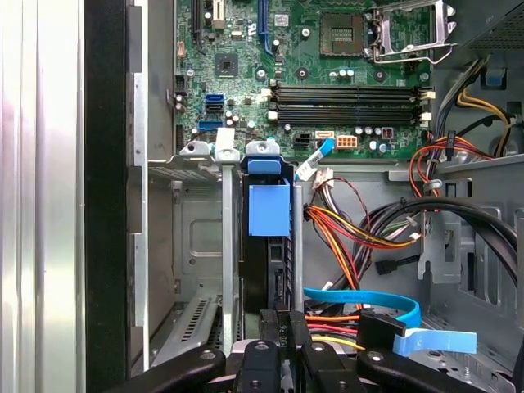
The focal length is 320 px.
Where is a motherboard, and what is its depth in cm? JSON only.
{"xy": [282, 71], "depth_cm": 30.4}
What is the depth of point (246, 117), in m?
0.302
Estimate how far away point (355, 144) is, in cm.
29.8
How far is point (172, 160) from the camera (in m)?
0.164
